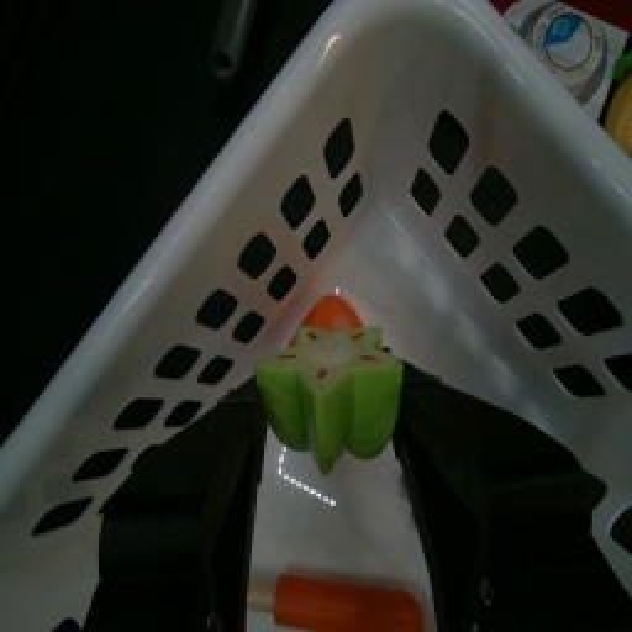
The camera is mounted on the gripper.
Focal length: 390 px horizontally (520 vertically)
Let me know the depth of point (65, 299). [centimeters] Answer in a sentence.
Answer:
From the viewpoint of this photo, point (65, 299) is 27.5 centimeters away.
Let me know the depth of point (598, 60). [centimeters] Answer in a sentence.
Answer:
From the viewpoint of this photo, point (598, 60) is 20.0 centimeters away.
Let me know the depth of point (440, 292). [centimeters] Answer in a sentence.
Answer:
From the viewpoint of this photo, point (440, 292) is 23.6 centimeters away.
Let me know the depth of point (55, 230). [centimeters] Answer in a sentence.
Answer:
From the viewpoint of this photo, point (55, 230) is 27.9 centimeters away.
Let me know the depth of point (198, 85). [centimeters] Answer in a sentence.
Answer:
From the viewpoint of this photo, point (198, 85) is 26.9 centimeters away.
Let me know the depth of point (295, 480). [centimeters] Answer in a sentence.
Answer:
From the viewpoint of this photo, point (295, 480) is 24.3 centimeters away.
